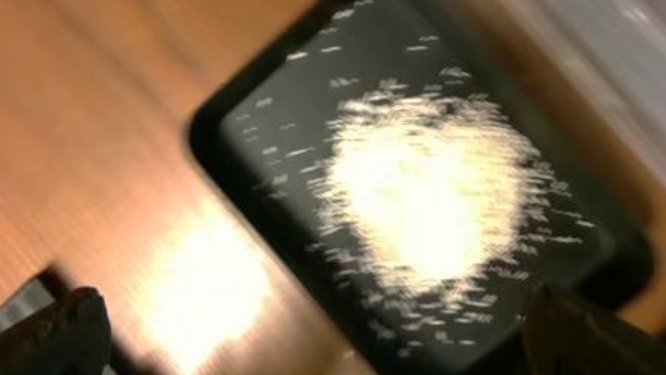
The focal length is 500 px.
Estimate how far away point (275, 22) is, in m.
0.359
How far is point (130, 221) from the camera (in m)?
0.378
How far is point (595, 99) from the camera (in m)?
0.337
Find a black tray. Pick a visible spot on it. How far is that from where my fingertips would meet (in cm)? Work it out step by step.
Where the fingertips would meet: at (307, 311), depth ≈ 9.5 cm
Black tray: at (378, 35), depth ≈ 34.9 cm
Ahead = object depth - fingertip depth = 34.9 - 9.5 = 25.4 cm
Right of the fingertips ≈ 4.7 cm
Down from the fingertips ≈ -10.5 cm
Straight-line distance = √(ahead² + right² + down²) = √(25.4² + 4.7² + (-10.5)²) = 27.9 cm
